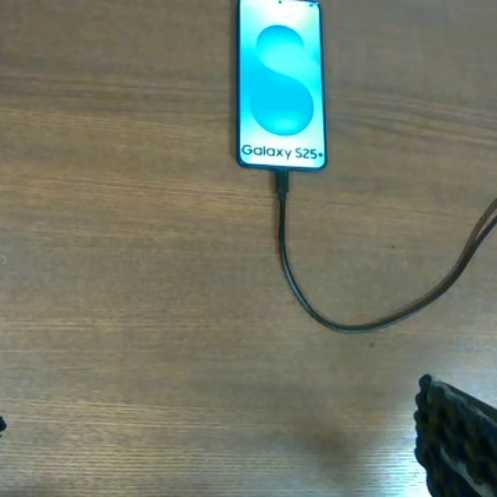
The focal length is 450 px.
### What advance is still needed to bring the fingertips level with the phone @ (283, 142) (centimeters)?
30.0

### In the photo, does the phone @ (283, 142) appear to the left of the hand?
no

